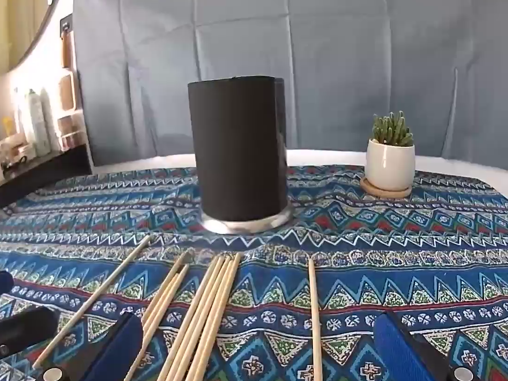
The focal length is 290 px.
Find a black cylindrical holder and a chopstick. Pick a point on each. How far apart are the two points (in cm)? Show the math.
Black cylindrical holder: pixel (238, 126), depth ≈ 26.7 cm
Chopstick: pixel (104, 286), depth ≈ 23.7 cm
Gap across the image ≈ 19.6 cm
Depth gap = 26.7 - 23.7 = 3.0 cm
Total distance = √(gap across the image² + depth gap²) = √(19.6² + 3.0²) = 19.8 cm
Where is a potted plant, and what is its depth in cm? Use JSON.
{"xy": [391, 152], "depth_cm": 35.3}
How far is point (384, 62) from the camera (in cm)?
46.9
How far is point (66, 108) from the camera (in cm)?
63.8
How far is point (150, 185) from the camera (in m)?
0.50
